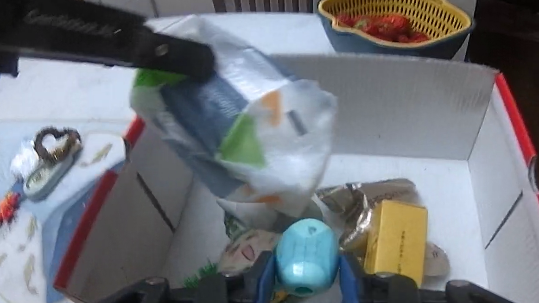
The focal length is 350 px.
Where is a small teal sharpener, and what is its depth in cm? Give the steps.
Position in the image: (307, 246)
Edge pixels: (275, 257), (337, 257)
Apparent span = 337 - 275 = 62 px
True span ≈ 2.4 cm
Depth = focal length × true span / apparent span = 350 × 2.4 / 62 = 13.5 cm
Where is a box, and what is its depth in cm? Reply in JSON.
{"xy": [439, 124], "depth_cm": 29.8}
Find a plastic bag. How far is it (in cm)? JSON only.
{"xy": [253, 131], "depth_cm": 16.1}
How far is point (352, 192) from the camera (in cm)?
26.0
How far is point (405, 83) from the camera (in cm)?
27.0
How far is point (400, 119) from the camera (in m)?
0.30
